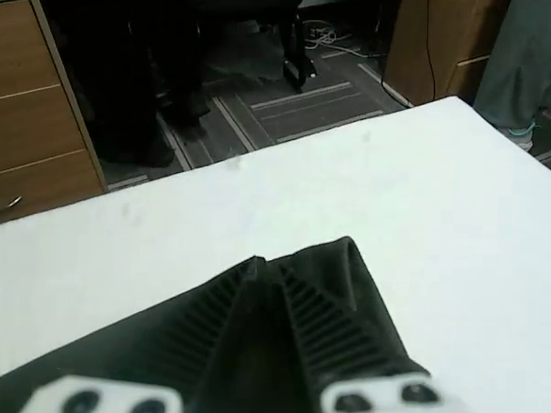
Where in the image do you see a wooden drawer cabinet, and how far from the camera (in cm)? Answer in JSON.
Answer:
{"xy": [33, 128], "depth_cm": 98.1}

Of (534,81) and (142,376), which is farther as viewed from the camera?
(534,81)

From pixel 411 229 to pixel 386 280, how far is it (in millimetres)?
42

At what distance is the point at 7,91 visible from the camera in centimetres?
89.7

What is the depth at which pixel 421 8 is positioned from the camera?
1.31 m

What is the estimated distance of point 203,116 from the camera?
1.46 m

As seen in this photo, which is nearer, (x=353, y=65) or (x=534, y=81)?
(x=534, y=81)

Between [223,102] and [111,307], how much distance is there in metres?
1.37

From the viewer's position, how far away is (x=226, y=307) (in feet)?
0.35

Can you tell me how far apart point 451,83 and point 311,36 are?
2.363ft

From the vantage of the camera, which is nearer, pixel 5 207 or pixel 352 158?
pixel 352 158

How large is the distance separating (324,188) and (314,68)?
4.648 feet

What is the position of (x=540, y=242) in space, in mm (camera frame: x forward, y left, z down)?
(250, -159, 22)

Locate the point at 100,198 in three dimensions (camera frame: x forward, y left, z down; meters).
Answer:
(0.273, 0.115, -0.005)

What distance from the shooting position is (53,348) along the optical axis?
210 millimetres

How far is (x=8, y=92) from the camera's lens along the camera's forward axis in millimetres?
900

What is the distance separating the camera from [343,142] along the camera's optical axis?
30.9cm

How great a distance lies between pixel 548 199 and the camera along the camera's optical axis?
0.27 meters
